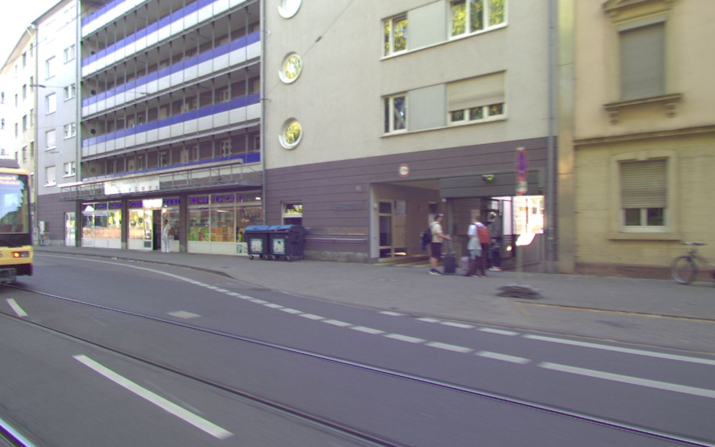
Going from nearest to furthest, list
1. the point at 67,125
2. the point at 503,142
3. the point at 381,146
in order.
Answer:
1. the point at 503,142
2. the point at 381,146
3. the point at 67,125

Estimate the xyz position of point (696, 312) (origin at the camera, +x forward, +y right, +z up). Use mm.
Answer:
(8404, 5444, -1389)

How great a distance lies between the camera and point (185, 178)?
81.0 ft

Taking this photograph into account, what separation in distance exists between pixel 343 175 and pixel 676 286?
35.9 feet

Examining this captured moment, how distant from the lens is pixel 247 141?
970 inches

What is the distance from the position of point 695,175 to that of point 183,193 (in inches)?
838

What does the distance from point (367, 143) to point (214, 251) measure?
1019 cm

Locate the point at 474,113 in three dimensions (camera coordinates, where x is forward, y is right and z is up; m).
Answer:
(15.86, 3.69, 3.44)

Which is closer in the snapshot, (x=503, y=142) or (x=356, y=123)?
(x=503, y=142)

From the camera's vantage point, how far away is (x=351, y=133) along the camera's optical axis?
1838 centimetres

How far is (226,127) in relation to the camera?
77.8 ft

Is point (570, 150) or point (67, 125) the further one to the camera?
point (67, 125)

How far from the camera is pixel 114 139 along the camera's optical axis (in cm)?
2953

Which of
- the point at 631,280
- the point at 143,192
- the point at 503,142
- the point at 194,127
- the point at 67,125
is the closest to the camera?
the point at 631,280

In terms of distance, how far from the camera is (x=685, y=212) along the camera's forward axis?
12581 mm

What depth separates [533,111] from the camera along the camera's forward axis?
14.6 meters

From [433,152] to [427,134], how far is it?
26.1 inches

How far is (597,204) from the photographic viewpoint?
539 inches

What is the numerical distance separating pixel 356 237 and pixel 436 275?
191 inches

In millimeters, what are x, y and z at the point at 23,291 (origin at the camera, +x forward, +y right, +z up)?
(10694, -7873, -1554)

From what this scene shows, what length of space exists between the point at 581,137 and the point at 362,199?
293 inches

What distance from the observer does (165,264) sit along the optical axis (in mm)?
19475

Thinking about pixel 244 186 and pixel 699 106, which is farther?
pixel 244 186
